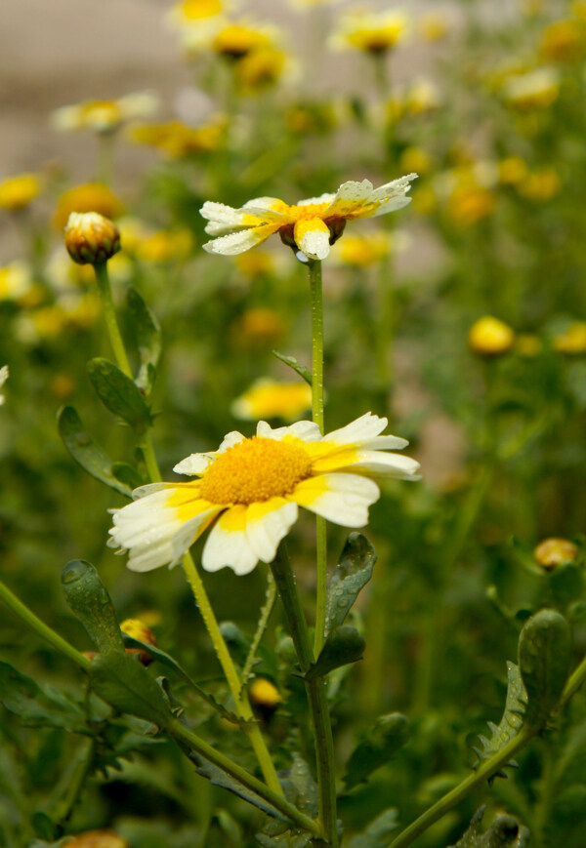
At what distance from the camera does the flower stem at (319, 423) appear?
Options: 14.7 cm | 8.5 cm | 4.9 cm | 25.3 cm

25.3 cm

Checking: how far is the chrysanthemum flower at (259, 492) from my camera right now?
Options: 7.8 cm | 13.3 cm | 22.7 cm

22.7 cm

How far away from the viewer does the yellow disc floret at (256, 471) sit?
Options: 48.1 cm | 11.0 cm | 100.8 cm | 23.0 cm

23.0 cm

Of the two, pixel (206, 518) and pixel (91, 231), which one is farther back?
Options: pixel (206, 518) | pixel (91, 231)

pixel (91, 231)

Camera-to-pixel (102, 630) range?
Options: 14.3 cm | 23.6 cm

23.6 cm

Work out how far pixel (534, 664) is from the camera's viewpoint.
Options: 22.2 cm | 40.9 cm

22.2 cm

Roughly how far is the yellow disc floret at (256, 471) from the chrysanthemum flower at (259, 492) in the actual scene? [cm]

0.4 cm.

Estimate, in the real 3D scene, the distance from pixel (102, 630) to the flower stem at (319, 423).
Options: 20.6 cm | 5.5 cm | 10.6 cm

5.5 cm

